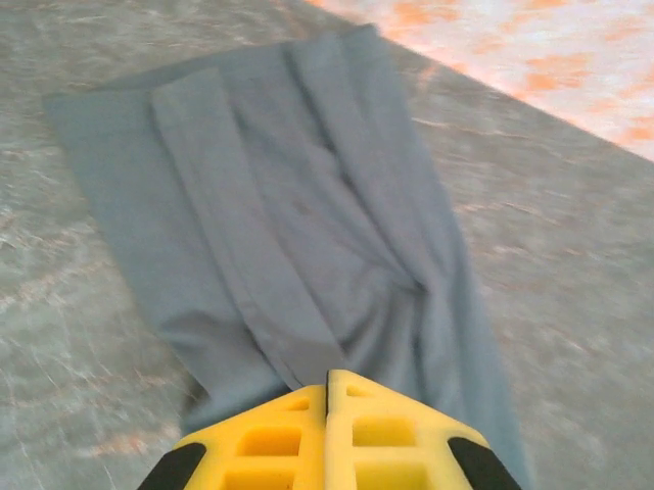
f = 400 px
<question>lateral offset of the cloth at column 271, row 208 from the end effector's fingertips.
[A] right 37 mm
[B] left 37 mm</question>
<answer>B</answer>
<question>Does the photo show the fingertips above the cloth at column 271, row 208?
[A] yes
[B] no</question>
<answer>B</answer>
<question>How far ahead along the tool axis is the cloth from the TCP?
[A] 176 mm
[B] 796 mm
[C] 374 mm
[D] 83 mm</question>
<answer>A</answer>
